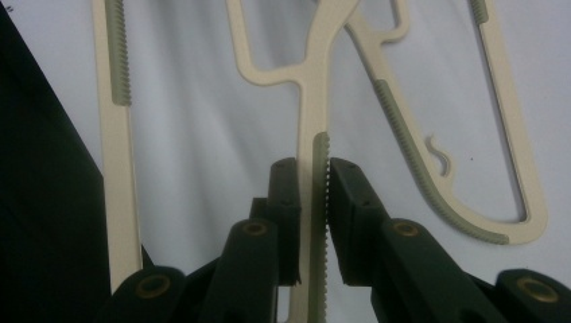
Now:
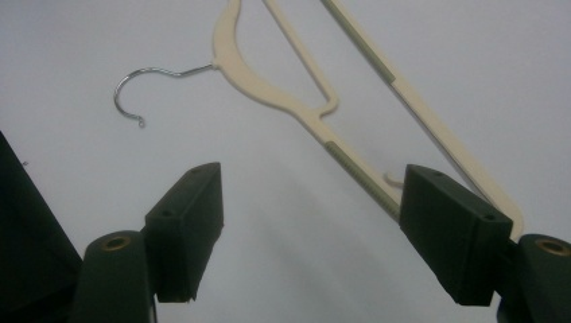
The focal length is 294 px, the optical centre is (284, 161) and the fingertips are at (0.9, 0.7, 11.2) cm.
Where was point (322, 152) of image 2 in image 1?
[371, 90]
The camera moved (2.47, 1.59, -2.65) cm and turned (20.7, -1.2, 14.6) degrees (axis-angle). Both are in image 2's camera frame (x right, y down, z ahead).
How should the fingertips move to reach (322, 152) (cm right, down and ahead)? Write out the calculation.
Match in image 1: (371, 90)
Lens distortion: small
Corrected for the turn = (371, 90) rotated by (-20.7, 1.2, -14.6) degrees = (368, 177)
Parallax in x = 368 − 322 = 46 px
Pixels from centre = 368 − 284 = 84 px
Depth = (focal length × move right − pixels from centre × move ahead) ÷ parallax = (294 × 2.47 − 84 × (-2.65)) ÷ 46 = (726.18 − (-222.6)) ÷ 46 = 948.78 ÷ 46 = 20.6 cm
Right of the camera = (x − centre x) × depth ÷ focal length = (322 − 284) × 20.6 ÷ 294 = 2.7 cm
Down from the camera = (y − centre y) × depth ÷ focal length = (152 − 161) × 20.6 ÷ 294 = -0.6 cm
Offset = (right, down, depth) − fingertips = (2.7, -0.6, 20.6) − (0.9, 0.7, 11.2) = (1.8, -1.3, 9.4) cm
Between the fingers? no
